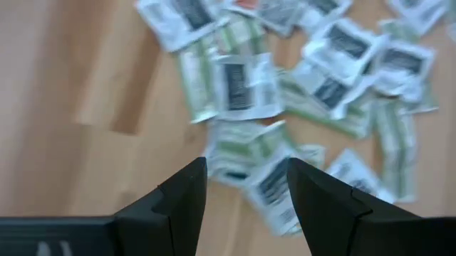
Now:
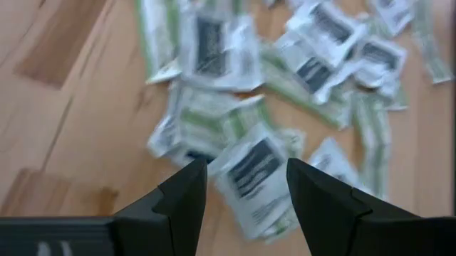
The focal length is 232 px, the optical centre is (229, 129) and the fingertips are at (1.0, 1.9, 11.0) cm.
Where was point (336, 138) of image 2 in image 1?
[356, 147]
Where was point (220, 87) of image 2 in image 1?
[247, 119]
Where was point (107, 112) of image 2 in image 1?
[166, 149]
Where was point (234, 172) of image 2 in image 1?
[263, 186]
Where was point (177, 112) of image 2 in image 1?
[216, 144]
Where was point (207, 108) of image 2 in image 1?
[238, 137]
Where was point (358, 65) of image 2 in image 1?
[377, 75]
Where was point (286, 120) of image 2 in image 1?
[307, 138]
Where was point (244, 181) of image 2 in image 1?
[270, 192]
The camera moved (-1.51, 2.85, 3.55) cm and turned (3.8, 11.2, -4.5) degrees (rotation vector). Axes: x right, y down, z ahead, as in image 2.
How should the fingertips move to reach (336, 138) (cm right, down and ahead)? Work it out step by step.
Match in image 1: (356, 147)
Lens distortion: small
Corrected for the turn = (356, 147) rotated by (-3.8, -11.2, 4.5) degrees = (301, 168)
Shift in x = 301 - 336 = -35 px
Pixels from centre = 301 - 229 = 72 px
Depth = (focal length * move right - pixels from centre * move ahead) / shift = (232 * (-1.51) - 72 * 3.55) / (-35) = (-350.32 - 255.6) / (-35) = -605.92 / (-35) = 17.3 cm
Right of the camera = (x - centre x) * depth / focal length = (336 - 229) * 17.3 / 232 = 8.0 cm
Down from the camera = (y - centre y) * depth / focal length = (138 - 129) * 17.3 / 232 = 0.7 cm
From the fingertips = (right, down, depth) - fingertips = (8.0, 0.7, 17.3) - (1.0, 1.9, 11.0) = (7.0, -1.2, 6.3) cm
Between the fingers? no
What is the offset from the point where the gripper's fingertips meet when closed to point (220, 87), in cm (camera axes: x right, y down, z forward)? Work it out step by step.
Match in image 1: (247, 119)
Lens distortion: small
Corrected for the turn = (247, 119) rotated by (-3.8, -11.2, 4.5) degrees = (202, 134)
Shift in y = 134 - 87 = 47 px
Pixels from centre = 134 - 129 = 5 px
Depth = (focal length * move down - pixels from centre * move ahead) / shift = (232 * 2.85 - 5 * 3.55) / 47 = (661.2 - 17.75) / 47 = 643.45 / 47 = 13.7 cm
Right of the camera = (x - centre x) * depth / focal length = (220 - 229) * 13.7 / 232 = -0.5 cm
Down from the camera = (y - centre y) * depth / focal length = (87 - 129) * 13.7 / 232 = -2.5 cm
From the fingertips = (right, down, depth) - fingertips = (-0.5, -2.5, 13.7) - (1.0, 1.9, 11.0) = (-1.5, -4.4, 2.7) cm
Between the fingers? no
